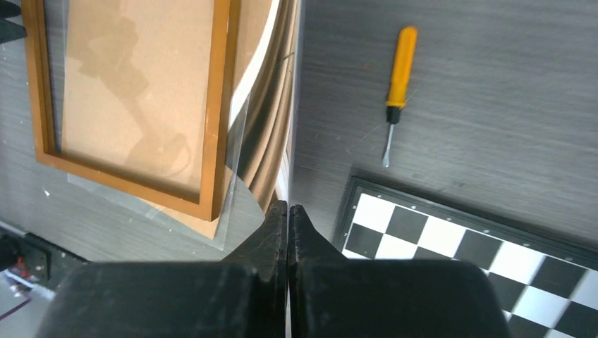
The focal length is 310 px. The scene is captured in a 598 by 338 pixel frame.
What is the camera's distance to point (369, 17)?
0.992 ft

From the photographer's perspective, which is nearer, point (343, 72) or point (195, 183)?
point (343, 72)

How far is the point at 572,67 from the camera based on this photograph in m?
0.26

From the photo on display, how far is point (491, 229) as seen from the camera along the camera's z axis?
295 millimetres

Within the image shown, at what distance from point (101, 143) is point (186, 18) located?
9.29 inches

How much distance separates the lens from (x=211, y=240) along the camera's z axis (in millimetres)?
438

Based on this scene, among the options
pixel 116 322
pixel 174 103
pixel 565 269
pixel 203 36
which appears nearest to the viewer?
pixel 116 322

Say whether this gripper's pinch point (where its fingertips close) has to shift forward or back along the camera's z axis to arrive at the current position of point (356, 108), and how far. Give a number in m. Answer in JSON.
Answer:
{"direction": "forward", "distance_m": 0.178}

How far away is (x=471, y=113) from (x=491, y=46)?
61 mm

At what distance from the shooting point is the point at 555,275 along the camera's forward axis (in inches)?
11.34

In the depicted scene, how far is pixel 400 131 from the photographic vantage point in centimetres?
31.9

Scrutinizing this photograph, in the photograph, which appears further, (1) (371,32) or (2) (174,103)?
(2) (174,103)

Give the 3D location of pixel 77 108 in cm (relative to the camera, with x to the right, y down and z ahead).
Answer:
(-33.0, -9.7, 45.8)

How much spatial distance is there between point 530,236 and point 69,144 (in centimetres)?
62.7

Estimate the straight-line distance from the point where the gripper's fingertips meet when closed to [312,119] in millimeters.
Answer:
213

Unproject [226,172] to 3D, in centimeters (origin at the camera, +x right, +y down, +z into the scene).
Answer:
(-8.8, -0.1, 39.2)

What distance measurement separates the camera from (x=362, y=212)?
33.3 centimetres

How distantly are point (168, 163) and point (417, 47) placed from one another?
0.34 metres

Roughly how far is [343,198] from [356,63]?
0.15 meters

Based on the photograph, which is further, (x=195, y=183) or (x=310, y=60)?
(x=195, y=183)

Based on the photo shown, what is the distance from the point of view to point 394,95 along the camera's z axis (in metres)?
0.30

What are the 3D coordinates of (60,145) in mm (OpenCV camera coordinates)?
(-381, -45, 491)

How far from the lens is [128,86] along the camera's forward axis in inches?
16.39

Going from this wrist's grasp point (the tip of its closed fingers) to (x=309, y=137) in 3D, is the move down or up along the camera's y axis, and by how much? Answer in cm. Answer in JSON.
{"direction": "up", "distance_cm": 5.9}

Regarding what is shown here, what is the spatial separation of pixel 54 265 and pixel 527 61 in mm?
790

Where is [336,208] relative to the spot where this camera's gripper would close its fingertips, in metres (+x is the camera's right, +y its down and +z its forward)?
(0.052, 0.025, 0.215)

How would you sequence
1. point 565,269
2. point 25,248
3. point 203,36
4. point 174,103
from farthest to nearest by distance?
point 25,248 → point 174,103 → point 203,36 → point 565,269
